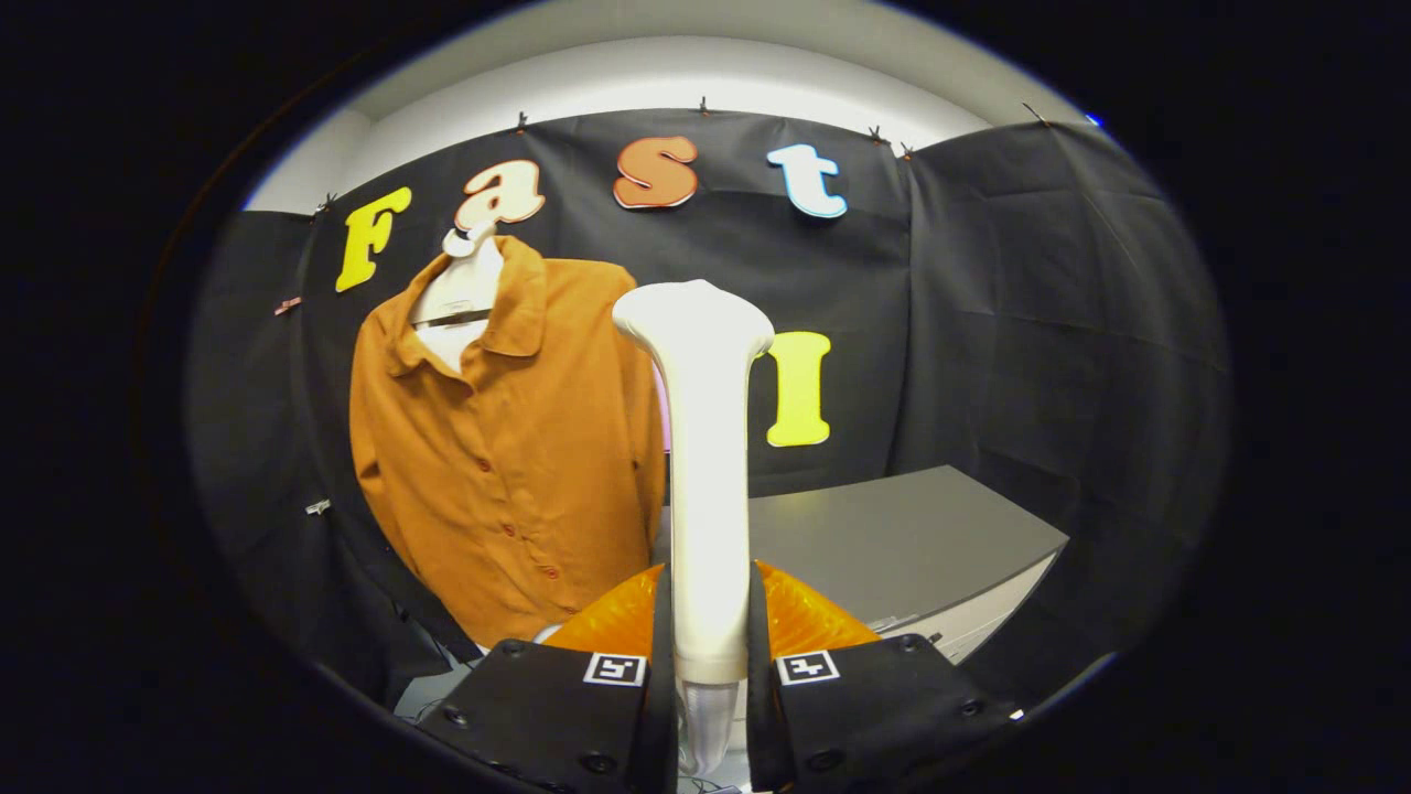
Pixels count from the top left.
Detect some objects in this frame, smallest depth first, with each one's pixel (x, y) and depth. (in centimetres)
1. white clothes hanger: [465, 291]; 32.4 cm
2. orange button-up shirt: [521, 485]; 35.8 cm
3. yellow letter: [506, 191]; 59.3 cm
4. yellow letter: [798, 356]; 82.8 cm

